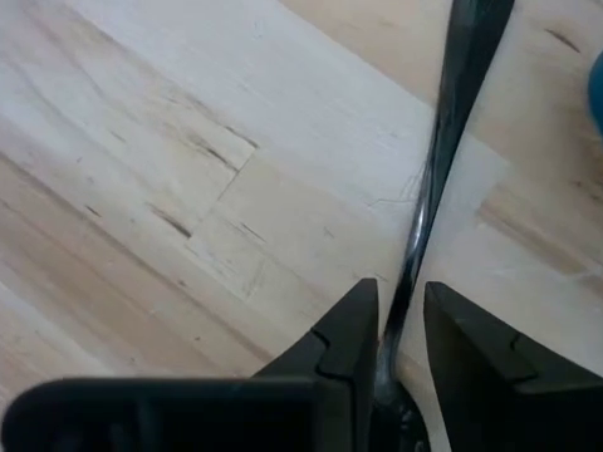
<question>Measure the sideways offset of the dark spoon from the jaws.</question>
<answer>My estimate is 0.030 metres to the right.</answer>
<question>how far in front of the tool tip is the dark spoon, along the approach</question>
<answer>0.055 metres.</answer>
